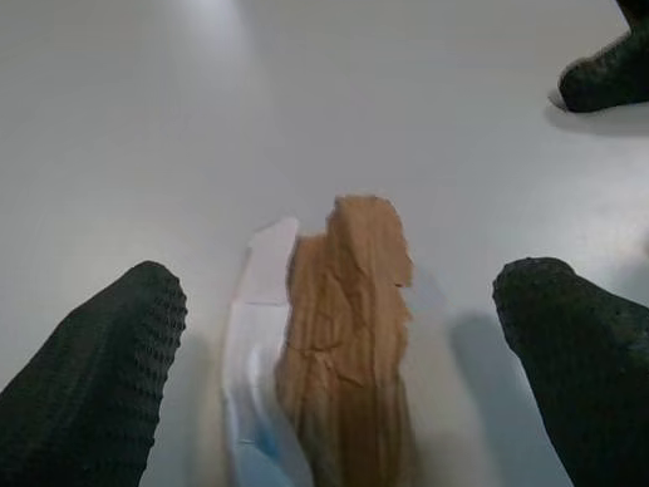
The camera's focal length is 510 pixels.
The scene depth at the surface at (285, 406) is 4.0 in.
The distance between the camera and the scrap at (344, 349) comes out to 4.3 in.
Between the scrap at (344, 349) and the white paper strip at (261, 423), the distance is 0.9 in.
The estimated depth of the white paper strip at (261, 423) from the camera is 3.9 in.
In this photo, of the surface at (639, 480) and the surface at (221, 215), the more distant one is the surface at (221, 215).
